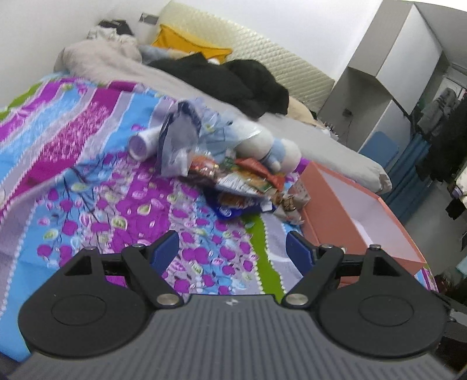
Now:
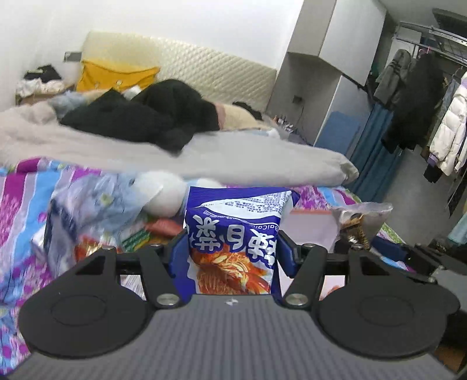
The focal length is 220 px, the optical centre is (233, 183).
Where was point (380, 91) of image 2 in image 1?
[423, 122]
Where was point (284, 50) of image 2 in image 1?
[345, 64]
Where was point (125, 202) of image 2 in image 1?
[227, 134]
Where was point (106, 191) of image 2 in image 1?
[210, 123]
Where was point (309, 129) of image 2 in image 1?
[353, 142]
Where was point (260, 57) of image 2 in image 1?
[322, 65]
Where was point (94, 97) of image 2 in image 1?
[180, 55]
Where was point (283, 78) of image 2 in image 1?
[339, 90]
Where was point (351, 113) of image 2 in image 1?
[393, 137]
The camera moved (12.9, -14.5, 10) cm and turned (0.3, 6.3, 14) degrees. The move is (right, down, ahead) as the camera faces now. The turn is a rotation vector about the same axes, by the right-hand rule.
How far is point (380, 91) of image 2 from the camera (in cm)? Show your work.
In image 1: (423, 122)
Lens distortion: too large to triangulate
Depth ≈ 130.6 cm
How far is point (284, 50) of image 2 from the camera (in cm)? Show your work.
In image 1: (345, 64)
Lens distortion: too large to triangulate
Depth ≈ 190.4 cm
